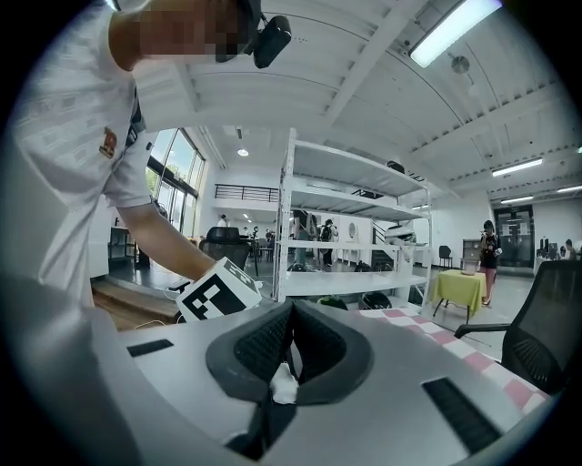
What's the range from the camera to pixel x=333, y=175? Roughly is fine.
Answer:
~1.6 m
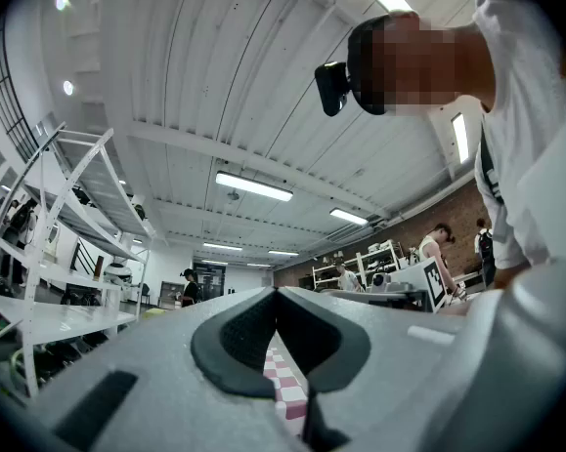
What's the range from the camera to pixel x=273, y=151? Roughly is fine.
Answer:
~2.0 m
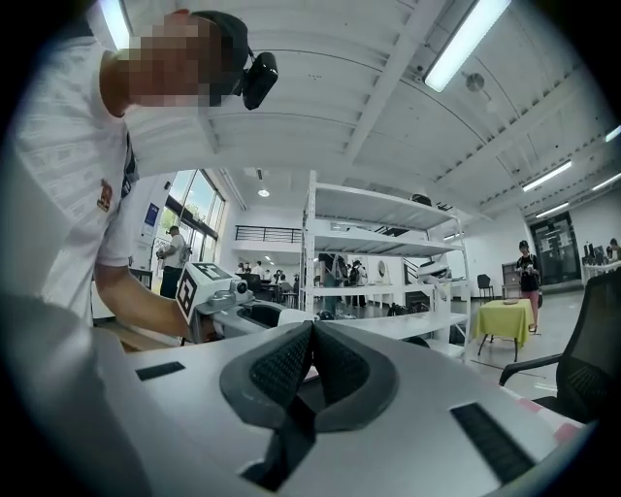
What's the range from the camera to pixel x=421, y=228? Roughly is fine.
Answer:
~2.0 m
